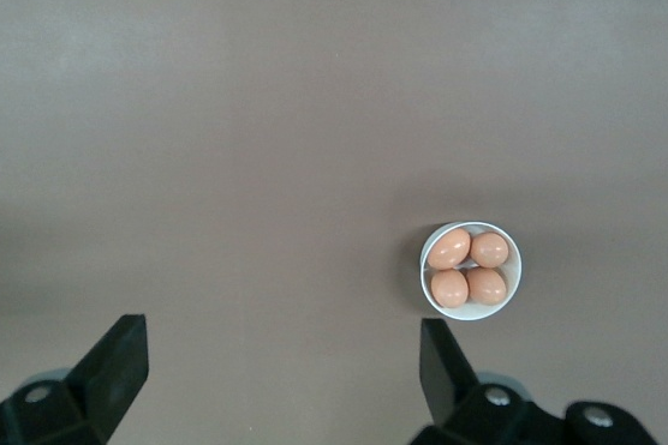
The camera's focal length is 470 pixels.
Relative to my fingertips, how far to the side is the white bowl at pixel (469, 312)? Give it in millimeters.
right: 190 millimeters
